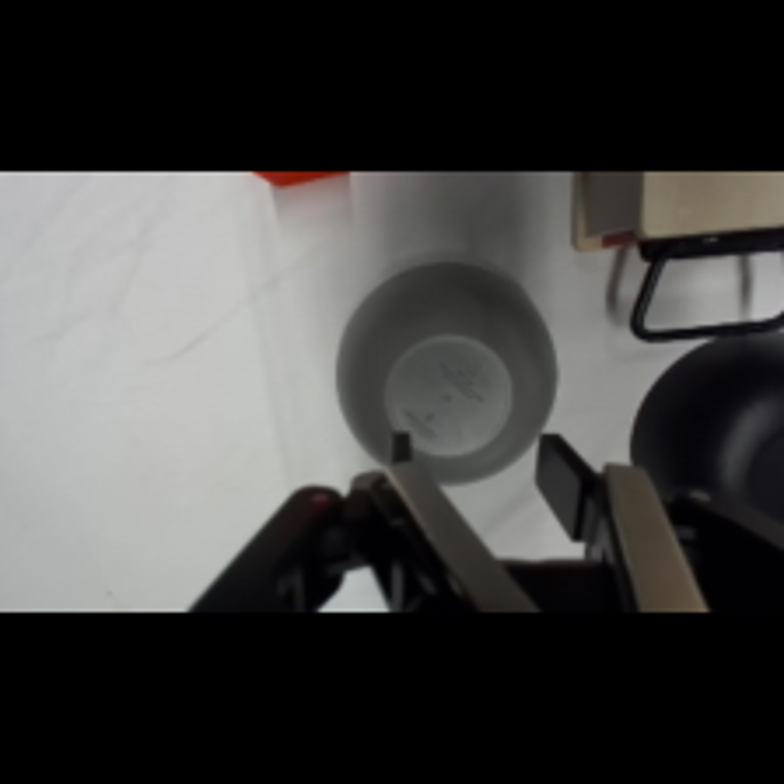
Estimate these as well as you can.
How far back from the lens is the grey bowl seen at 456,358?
The depth is 27.8 centimeters.
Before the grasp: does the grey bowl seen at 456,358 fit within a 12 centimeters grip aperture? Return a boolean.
False
